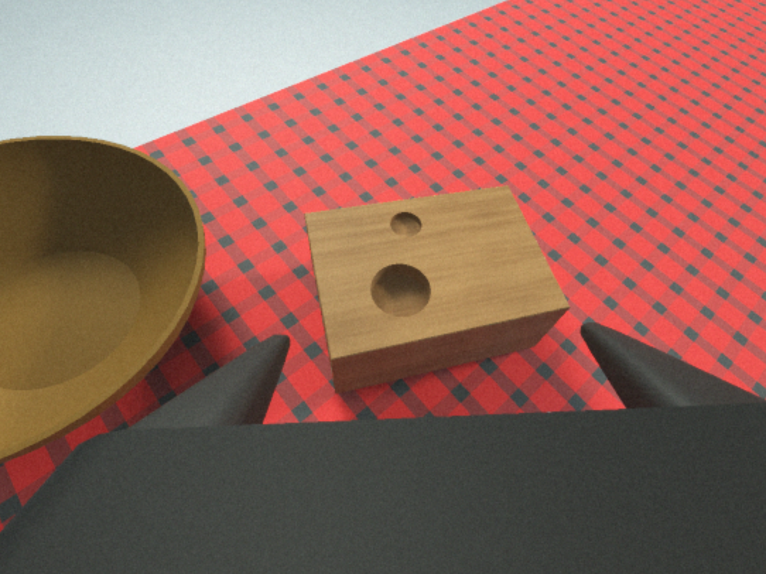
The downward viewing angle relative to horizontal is 60°.
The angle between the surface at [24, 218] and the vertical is 53°.
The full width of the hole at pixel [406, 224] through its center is 0.017 m.
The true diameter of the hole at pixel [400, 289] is 0.029 m.
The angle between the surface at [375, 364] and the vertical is 0°.
